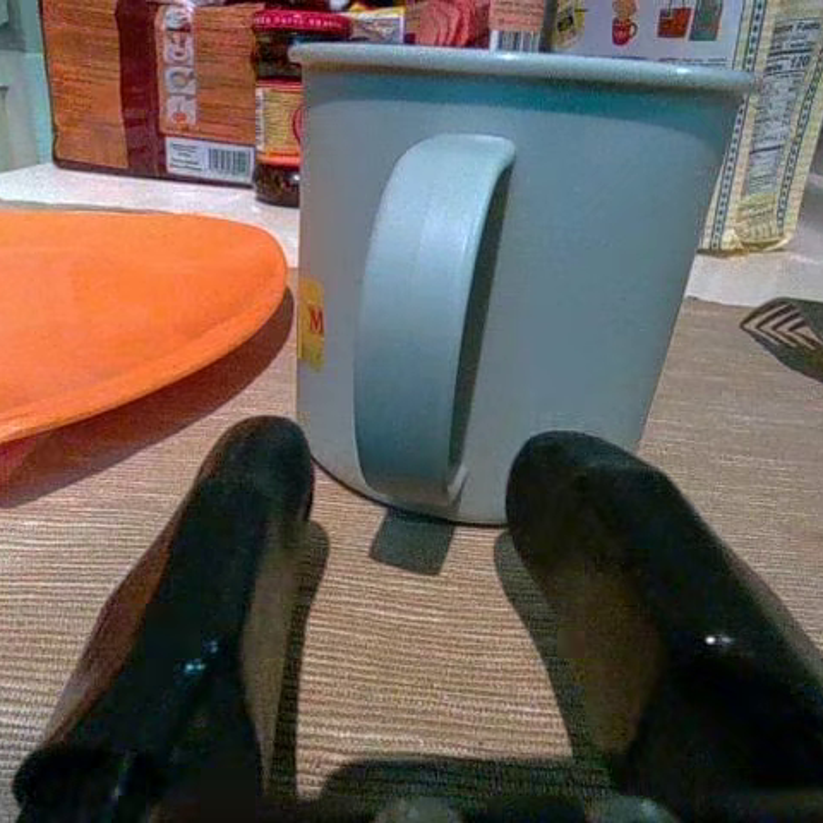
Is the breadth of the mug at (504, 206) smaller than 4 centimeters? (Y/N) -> N.
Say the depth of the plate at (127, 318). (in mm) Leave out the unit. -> 211
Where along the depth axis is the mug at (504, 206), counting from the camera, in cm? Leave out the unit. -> 10.1
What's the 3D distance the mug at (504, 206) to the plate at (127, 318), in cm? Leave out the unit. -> 14.3
